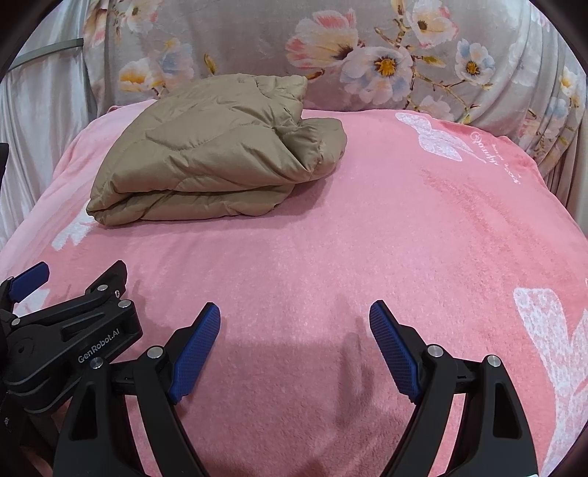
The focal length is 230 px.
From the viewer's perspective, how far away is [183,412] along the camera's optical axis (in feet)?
0.296

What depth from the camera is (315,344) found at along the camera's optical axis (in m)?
0.126

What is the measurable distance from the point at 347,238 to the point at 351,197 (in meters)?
0.067

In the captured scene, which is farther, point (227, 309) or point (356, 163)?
point (356, 163)

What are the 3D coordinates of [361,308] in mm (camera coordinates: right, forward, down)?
(44, 143, 41)

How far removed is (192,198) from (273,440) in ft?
0.643

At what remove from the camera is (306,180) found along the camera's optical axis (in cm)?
18.1

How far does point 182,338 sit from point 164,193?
155 mm

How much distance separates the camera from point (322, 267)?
0.554 ft

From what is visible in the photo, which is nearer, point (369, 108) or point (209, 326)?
point (209, 326)

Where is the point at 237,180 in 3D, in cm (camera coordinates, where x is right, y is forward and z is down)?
(-4.6, 17.3, -5.3)

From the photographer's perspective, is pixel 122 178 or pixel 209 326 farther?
pixel 122 178

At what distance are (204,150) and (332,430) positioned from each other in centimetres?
20.7

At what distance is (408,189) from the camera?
25.5 cm

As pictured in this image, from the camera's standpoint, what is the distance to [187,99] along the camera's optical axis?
8.73 inches

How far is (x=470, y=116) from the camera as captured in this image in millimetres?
475

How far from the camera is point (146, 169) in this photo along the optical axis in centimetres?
15.5
